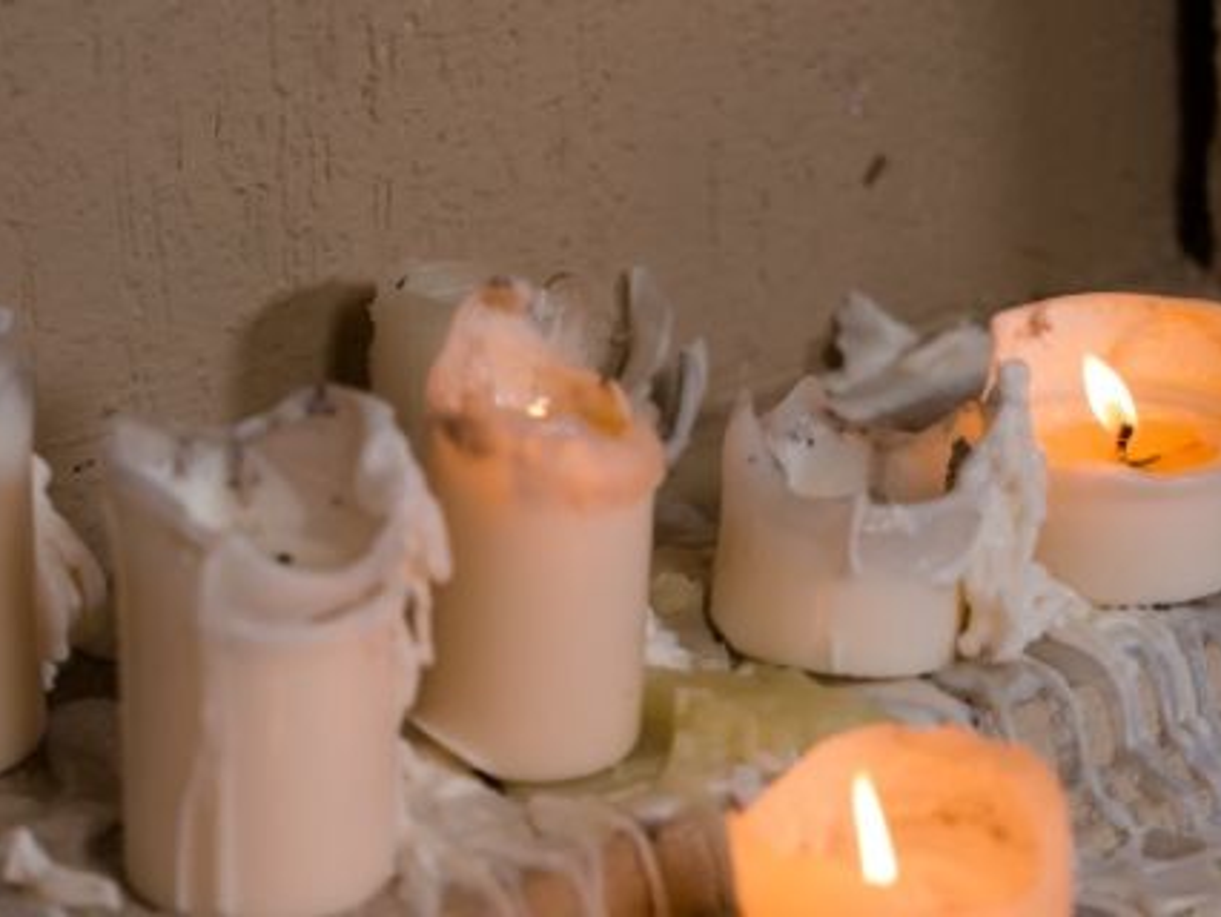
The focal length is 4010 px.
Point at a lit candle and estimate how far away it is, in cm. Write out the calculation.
Location: (534, 551)
Edge pixels: (517, 282), (546, 775)
Apparent size = sqrt((546 - 517)**2 + (775 - 282)**2) = 494 px
Actual size ~ 12.5 cm
Depth = focal length * actual size / apparent size = 4010 * 12.5 / 494 = 101.5 cm
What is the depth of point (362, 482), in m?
0.957
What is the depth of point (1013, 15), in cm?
131.3
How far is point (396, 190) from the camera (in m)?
1.147
